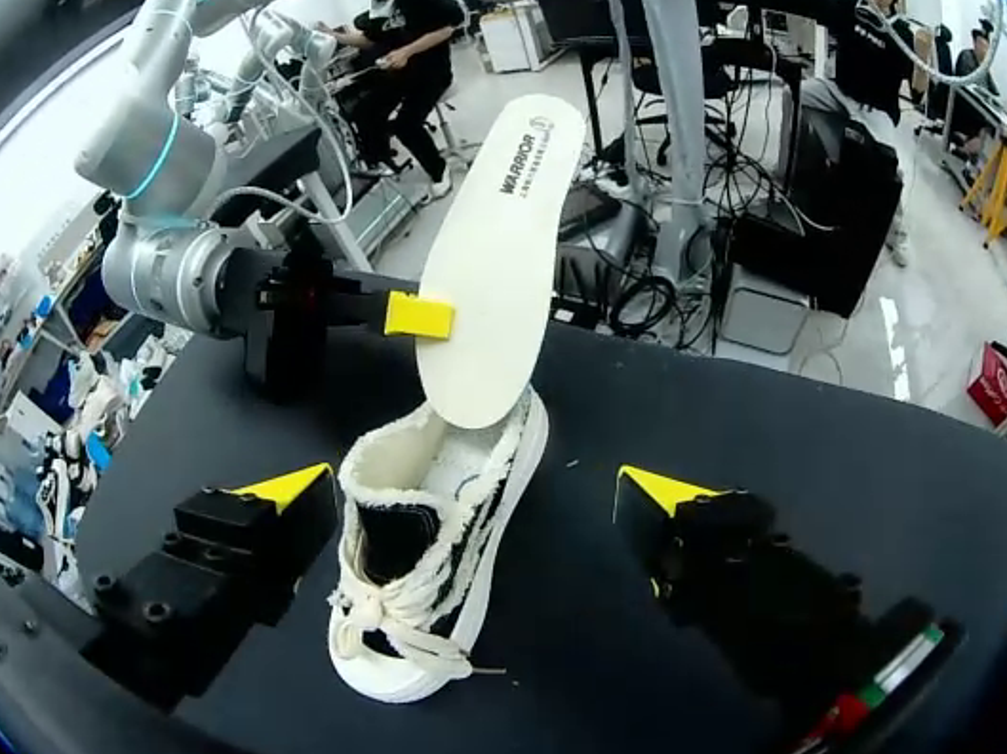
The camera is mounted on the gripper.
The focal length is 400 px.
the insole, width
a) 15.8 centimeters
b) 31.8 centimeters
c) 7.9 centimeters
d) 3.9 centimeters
c
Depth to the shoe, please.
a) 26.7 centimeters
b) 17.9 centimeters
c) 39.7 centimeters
b
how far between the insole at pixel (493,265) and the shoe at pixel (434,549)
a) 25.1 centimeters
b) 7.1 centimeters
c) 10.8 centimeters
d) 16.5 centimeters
d
